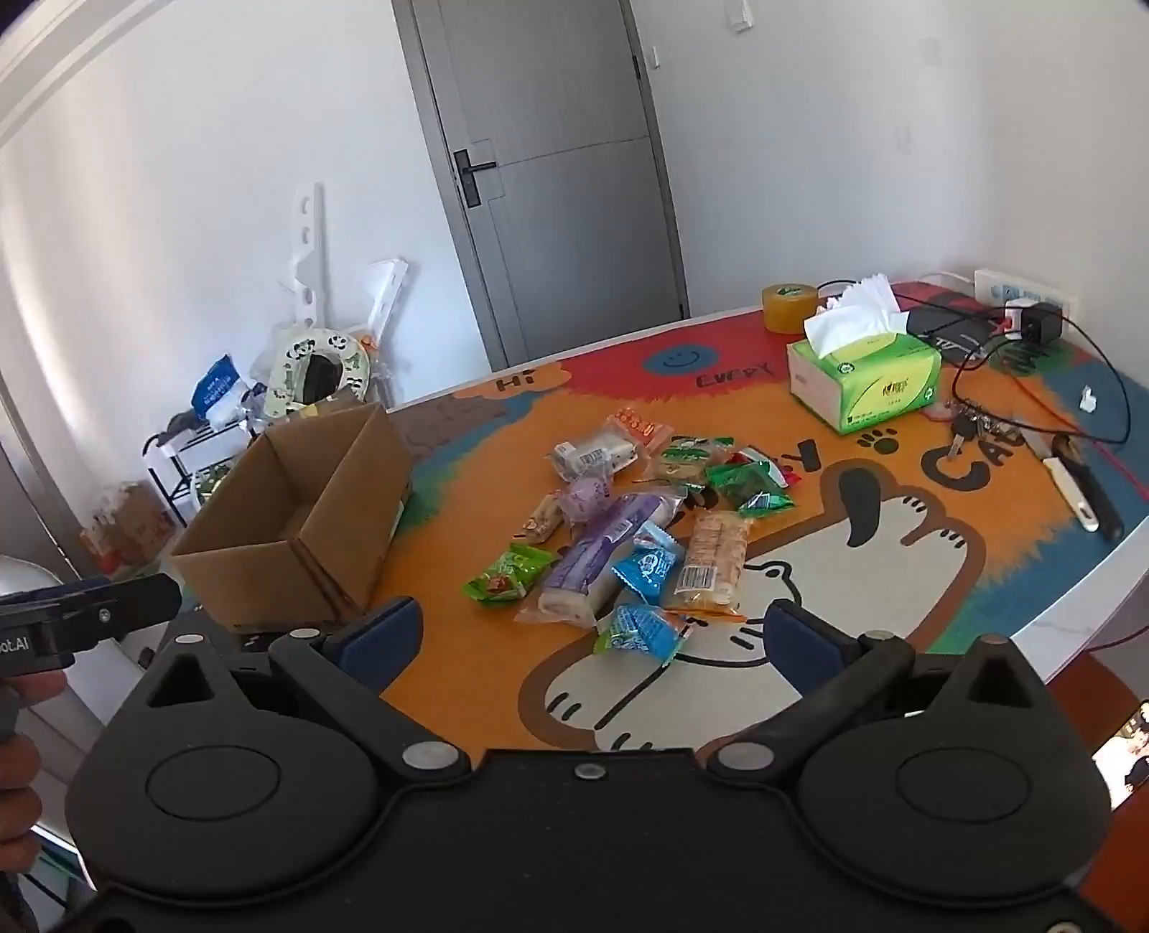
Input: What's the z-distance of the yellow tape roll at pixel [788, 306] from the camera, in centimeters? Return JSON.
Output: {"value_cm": 65.3}
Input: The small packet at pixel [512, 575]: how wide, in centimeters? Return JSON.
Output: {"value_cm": 3.2}
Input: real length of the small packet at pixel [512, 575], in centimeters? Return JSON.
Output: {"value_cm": 5.8}
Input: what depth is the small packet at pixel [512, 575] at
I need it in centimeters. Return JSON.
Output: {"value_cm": 37.1}
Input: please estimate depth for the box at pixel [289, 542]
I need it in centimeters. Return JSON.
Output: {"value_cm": 32.1}
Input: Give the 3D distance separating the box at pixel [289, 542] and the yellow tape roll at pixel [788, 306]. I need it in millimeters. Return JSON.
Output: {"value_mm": 631}
